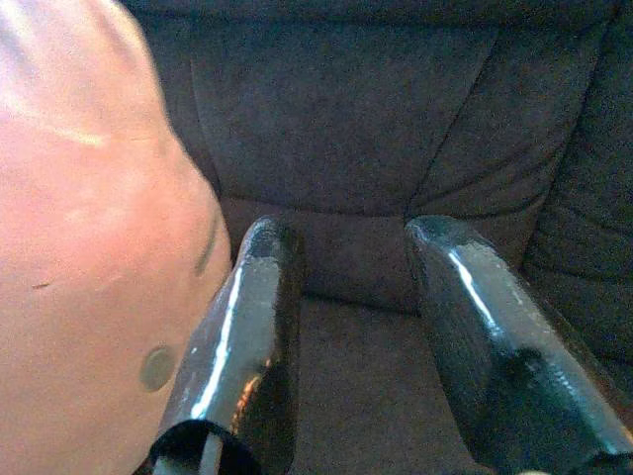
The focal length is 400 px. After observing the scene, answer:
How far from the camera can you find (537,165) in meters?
0.372

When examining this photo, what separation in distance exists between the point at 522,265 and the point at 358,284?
17.8cm

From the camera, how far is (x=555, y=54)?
1.113 feet

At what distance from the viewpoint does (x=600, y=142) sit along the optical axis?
1.156ft

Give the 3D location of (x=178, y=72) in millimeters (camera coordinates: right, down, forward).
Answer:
(-139, -170, 418)

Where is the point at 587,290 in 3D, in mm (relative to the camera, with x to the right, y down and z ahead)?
(282, 57, 398)

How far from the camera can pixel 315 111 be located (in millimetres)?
390

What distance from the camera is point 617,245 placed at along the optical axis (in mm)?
374

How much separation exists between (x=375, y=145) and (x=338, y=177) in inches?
1.94

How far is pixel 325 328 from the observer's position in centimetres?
45.1

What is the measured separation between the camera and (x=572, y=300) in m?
0.408

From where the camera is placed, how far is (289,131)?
1.321ft

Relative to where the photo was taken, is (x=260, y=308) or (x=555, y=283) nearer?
(x=260, y=308)

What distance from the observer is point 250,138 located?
416 mm

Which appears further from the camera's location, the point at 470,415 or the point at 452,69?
the point at 452,69

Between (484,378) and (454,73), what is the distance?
0.354m

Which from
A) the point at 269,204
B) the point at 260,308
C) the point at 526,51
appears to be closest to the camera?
the point at 260,308

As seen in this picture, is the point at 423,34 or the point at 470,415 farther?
the point at 423,34

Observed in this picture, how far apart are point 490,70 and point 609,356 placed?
1.046 ft

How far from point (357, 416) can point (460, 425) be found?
32.6 centimetres

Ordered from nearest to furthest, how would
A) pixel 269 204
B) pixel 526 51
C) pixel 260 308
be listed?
pixel 260 308, pixel 526 51, pixel 269 204

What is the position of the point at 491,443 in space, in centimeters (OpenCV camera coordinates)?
(2.9, 3.3, 6.2)

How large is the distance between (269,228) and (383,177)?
13.12 inches
